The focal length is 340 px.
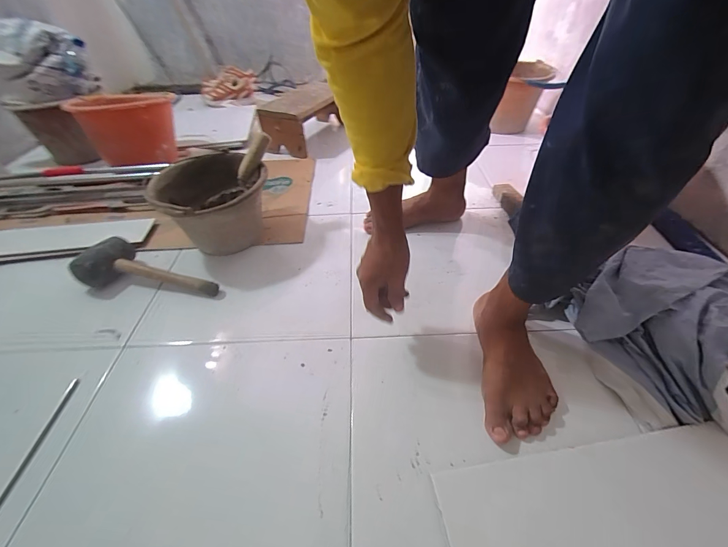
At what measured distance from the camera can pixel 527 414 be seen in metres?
0.468

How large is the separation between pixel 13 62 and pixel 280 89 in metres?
1.004

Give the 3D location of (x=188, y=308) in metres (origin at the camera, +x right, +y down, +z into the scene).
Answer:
(-0.340, 0.067, 0.662)

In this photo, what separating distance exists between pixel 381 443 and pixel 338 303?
0.278 metres

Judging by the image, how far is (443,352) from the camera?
57.5 centimetres

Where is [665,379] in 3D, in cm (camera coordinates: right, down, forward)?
(42.7, 15.0, 48.5)

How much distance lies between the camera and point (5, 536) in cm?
40.4

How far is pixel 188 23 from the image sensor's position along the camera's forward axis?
1.786 metres

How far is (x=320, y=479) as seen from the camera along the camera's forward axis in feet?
1.445

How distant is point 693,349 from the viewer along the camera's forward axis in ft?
1.516

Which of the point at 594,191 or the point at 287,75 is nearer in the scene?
the point at 594,191

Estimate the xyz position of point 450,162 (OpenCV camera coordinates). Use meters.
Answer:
(0.179, -0.229, 0.710)

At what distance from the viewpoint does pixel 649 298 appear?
1.691ft

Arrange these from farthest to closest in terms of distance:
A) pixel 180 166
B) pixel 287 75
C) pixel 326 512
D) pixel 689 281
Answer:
pixel 287 75 → pixel 180 166 → pixel 689 281 → pixel 326 512

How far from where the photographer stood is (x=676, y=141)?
0.279 metres

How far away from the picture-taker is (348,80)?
38.1 cm

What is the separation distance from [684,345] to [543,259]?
253mm

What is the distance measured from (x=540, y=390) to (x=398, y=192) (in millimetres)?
346

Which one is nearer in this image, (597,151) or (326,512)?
(597,151)

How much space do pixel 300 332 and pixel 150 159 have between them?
0.776 meters

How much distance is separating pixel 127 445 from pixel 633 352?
2.474 ft

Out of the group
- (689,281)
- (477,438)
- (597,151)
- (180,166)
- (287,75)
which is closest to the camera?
(597,151)

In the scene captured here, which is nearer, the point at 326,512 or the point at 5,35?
the point at 326,512
